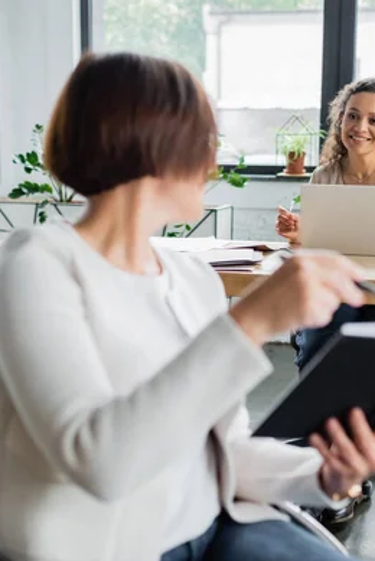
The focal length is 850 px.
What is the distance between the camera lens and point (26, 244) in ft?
2.99

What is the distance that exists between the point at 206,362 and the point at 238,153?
156 inches

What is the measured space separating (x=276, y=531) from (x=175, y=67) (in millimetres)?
595

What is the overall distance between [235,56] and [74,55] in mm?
877

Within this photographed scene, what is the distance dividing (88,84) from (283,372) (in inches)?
127

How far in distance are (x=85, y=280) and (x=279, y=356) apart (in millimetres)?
3480

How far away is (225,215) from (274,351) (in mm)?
761

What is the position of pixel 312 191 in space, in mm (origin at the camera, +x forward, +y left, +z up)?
(2181, -320, 229)

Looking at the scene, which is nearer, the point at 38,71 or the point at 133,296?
the point at 133,296

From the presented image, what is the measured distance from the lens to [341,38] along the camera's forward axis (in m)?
4.39

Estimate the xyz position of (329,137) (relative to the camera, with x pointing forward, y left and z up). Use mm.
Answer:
(3009, -503, 505)

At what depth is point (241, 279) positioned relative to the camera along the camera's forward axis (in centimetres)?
200

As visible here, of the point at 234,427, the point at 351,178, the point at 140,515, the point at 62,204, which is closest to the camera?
the point at 140,515

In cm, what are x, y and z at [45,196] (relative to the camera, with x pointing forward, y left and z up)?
(449, 74, 44)

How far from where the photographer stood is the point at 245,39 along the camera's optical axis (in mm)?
4584

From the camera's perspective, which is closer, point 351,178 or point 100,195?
point 100,195

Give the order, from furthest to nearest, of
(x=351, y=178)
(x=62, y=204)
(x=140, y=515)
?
(x=62, y=204) → (x=351, y=178) → (x=140, y=515)

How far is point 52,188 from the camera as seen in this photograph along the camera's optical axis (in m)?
4.36

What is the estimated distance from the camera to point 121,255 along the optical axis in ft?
3.41

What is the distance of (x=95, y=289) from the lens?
3.11 ft

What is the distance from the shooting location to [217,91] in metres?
4.67

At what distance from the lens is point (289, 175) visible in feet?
14.4
